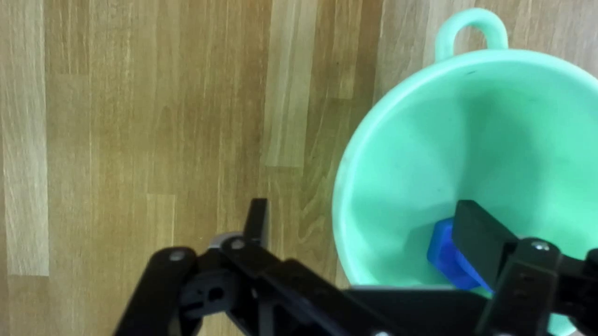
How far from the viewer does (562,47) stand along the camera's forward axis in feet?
0.705

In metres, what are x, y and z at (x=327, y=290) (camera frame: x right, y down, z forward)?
(0.007, 0.030, 0.087)

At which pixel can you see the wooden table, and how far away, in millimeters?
(154, 140), 217 millimeters

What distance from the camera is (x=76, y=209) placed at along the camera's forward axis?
0.731 feet

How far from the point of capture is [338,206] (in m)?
0.174

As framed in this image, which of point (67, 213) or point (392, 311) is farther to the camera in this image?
point (67, 213)

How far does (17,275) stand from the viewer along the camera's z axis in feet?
0.749

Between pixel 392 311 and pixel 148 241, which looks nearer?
pixel 392 311

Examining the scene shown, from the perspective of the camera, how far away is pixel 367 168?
0.732 feet

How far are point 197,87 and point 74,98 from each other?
0.077 meters

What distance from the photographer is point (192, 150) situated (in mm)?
219

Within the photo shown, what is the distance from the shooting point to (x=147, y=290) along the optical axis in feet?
0.302

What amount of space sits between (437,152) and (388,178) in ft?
0.118

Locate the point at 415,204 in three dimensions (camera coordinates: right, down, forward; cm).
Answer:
(7.8, 2.3, 22.8)

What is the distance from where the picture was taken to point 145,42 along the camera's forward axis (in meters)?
0.209

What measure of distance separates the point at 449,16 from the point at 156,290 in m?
0.218

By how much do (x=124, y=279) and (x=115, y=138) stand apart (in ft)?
0.311
